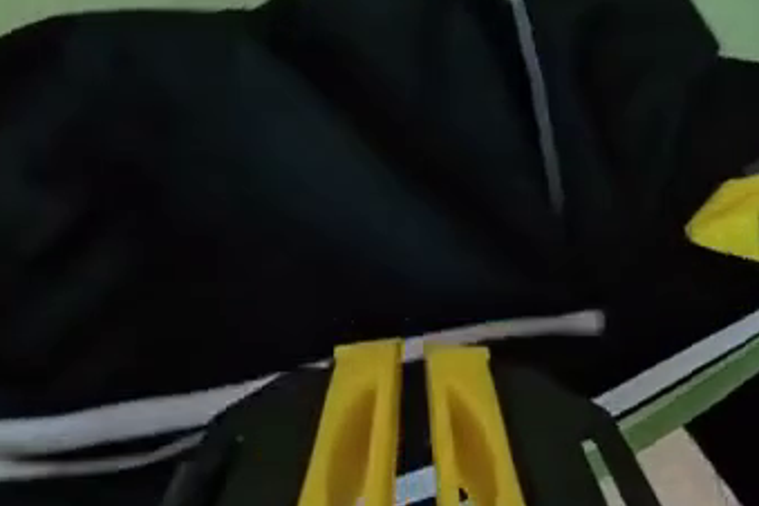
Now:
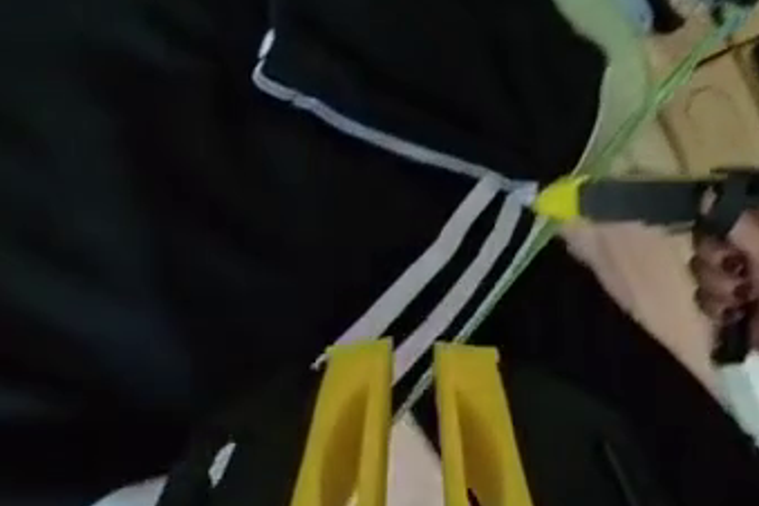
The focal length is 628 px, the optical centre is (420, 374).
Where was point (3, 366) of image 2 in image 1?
[670, 250]
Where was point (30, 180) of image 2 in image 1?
[675, 171]
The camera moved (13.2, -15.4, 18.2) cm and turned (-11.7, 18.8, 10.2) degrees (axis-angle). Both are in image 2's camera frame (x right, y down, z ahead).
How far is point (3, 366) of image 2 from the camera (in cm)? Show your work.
Same point in image 1: (670, 250)
Lens distortion: too large to triangulate
Depth by eye ≈ 16.1 cm
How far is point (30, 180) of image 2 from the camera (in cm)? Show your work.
Same point in image 1: (675, 171)
Lens distortion: too large to triangulate
Depth by eye ≈ 17.2 cm
